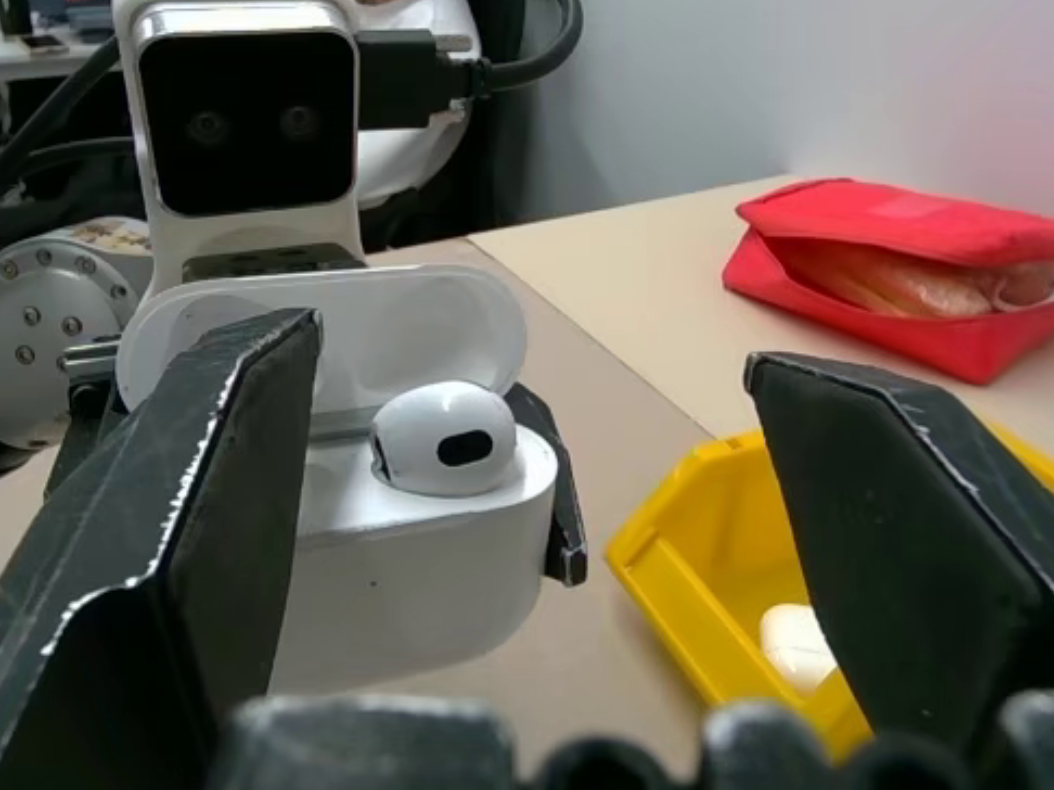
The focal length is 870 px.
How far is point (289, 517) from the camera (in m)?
0.084
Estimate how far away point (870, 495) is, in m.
0.075
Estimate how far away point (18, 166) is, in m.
0.214
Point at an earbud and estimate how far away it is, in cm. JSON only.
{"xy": [445, 435], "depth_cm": 11.9}
